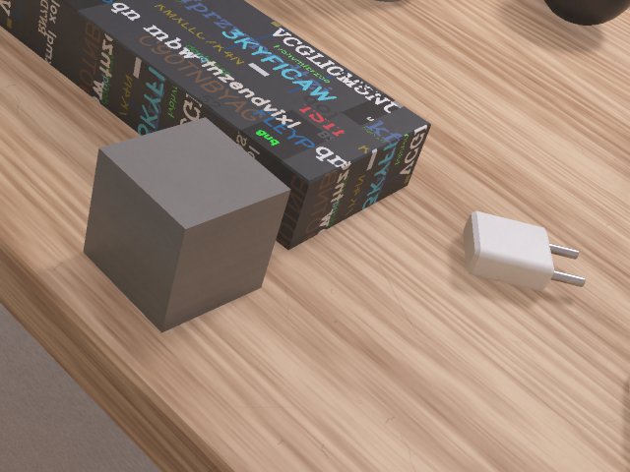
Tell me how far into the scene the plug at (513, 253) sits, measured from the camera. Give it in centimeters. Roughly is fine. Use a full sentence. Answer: Along the camera's viewing axis, the plug at (513, 253) is 43 cm out.
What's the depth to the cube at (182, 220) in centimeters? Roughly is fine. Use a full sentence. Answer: The estimated depth of the cube at (182, 220) from the camera is 33 cm.
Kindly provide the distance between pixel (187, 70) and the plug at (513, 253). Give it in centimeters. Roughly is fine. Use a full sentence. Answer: A string stretched from pixel (187, 70) to the plug at (513, 253) would measure 16 cm.
